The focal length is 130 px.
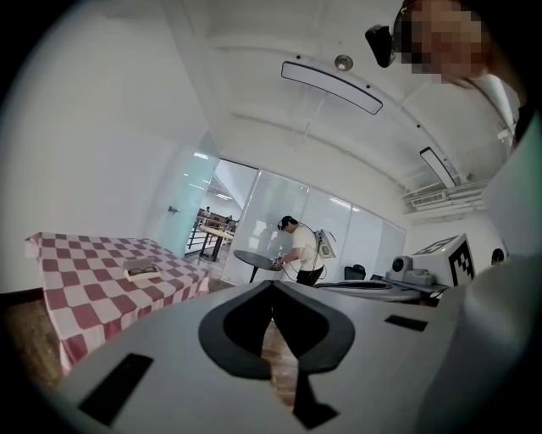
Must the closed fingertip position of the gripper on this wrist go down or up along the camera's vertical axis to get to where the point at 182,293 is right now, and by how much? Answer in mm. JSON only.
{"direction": "down", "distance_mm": 316}

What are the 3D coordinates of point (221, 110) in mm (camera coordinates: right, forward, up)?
(-999, 2078, 2204)

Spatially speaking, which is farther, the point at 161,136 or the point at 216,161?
the point at 216,161

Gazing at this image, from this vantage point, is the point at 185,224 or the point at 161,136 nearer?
the point at 161,136

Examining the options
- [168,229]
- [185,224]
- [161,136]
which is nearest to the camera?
[161,136]

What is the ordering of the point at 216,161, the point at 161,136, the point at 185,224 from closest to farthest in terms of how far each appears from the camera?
the point at 161,136, the point at 185,224, the point at 216,161

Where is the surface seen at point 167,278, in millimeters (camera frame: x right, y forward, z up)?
(-493, 482, -290)

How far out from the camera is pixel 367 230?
100.84 inches

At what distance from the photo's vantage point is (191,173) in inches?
72.55

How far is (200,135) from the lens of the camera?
1657 mm

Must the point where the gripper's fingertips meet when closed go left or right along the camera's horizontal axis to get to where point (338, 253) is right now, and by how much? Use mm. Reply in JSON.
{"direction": "right", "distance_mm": 1425}

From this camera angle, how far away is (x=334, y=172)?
101.73 inches

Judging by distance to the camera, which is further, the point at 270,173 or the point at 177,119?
the point at 270,173

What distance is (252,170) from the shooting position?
2653 millimetres

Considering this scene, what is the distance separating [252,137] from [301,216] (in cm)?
200.0

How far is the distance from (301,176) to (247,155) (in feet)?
3.976

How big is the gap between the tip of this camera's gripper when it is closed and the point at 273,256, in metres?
2.400

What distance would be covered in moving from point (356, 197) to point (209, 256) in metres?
4.003

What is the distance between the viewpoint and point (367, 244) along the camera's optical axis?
2.522 meters

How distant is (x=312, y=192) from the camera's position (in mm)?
2581

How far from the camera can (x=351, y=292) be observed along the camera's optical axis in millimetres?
88

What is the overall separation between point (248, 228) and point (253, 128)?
2240 millimetres

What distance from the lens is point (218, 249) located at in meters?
3.278

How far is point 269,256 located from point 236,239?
0.711m

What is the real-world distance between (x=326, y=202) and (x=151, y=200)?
298.1cm

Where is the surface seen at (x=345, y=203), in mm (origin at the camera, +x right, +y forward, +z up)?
(1685, 2601, 333)

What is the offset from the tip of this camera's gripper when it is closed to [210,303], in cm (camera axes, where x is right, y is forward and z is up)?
(-4.3, -4.7, 0.3)
